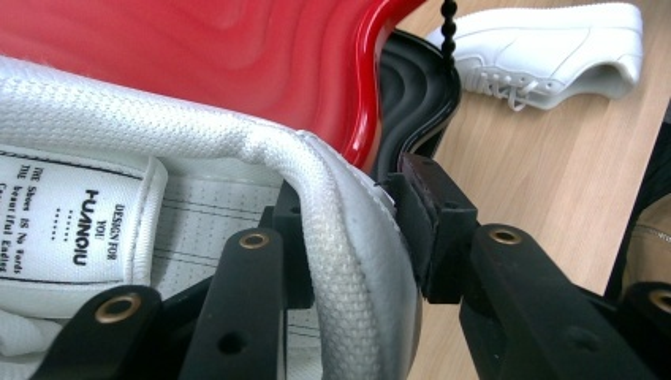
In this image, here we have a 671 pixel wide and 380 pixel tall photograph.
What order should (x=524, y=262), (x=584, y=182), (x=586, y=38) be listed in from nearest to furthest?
1. (x=524, y=262)
2. (x=586, y=38)
3. (x=584, y=182)

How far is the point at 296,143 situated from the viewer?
95 millimetres

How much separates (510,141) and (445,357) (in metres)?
0.306

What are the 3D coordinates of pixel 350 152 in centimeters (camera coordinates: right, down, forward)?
(0.9, -2.2, 20.3)

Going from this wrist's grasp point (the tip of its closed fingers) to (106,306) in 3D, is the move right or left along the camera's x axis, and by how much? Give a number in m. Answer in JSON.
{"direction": "left", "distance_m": 0.050}

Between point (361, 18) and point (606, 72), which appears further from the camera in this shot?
point (606, 72)

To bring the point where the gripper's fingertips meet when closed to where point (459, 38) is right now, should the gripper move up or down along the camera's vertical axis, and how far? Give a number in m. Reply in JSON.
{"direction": "up", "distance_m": 0.199}

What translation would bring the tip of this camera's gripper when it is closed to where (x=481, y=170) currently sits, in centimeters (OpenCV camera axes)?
(19.7, -3.0, 37.4)

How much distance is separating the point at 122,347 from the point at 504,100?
0.555 metres

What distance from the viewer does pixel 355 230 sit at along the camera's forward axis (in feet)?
0.262

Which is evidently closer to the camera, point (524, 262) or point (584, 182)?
point (524, 262)

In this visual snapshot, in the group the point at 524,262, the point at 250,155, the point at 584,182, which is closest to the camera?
the point at 524,262

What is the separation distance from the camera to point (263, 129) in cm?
9.7

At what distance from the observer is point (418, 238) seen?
93 mm

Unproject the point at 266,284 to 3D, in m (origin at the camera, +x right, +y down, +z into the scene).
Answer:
(-0.013, 0.017, 0.063)

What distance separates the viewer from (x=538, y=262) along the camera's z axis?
0.224ft

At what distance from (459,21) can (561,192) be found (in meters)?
0.261

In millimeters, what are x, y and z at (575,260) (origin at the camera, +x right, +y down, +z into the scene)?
(298, 87, 423)

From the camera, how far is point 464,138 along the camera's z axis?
506 millimetres

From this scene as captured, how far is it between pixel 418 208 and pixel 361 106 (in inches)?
5.04

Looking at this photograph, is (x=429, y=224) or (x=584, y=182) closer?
(x=429, y=224)

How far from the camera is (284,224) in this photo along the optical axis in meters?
0.085

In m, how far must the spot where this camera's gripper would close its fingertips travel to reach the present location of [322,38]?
0.157

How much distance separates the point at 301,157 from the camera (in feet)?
0.303

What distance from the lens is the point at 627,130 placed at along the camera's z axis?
44.6 cm

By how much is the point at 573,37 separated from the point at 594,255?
10.56 inches

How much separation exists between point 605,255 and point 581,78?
0.231m
